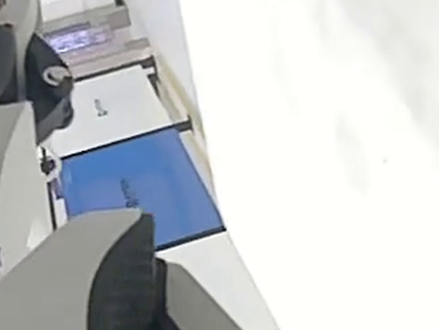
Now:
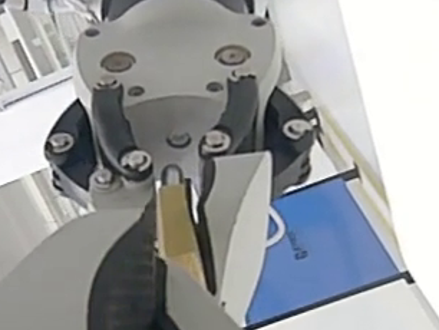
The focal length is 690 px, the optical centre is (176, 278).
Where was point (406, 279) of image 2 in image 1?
[224, 230]
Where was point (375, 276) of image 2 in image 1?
[201, 227]
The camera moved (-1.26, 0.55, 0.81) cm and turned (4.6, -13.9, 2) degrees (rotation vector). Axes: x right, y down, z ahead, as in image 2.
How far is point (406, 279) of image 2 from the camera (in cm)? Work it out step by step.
Same point in image 1: (224, 230)
Lens distortion: small
With the camera's turn undone = (224, 230) rotated by (-4.6, 13.9, -2) degrees = (397, 280)
Parallax in x = 397 - 406 = -9 px, too small to triangulate
Depth ≈ 378.2 cm
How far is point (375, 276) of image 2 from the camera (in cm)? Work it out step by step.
Same point in image 1: (201, 227)
Lens distortion: small
With the camera's turn undone = (201, 227) rotated by (-4.6, 13.9, -2) degrees = (372, 278)
Parallax in x = 372 - 375 = -3 px, too small to triangulate
Depth ≈ 389.6 cm
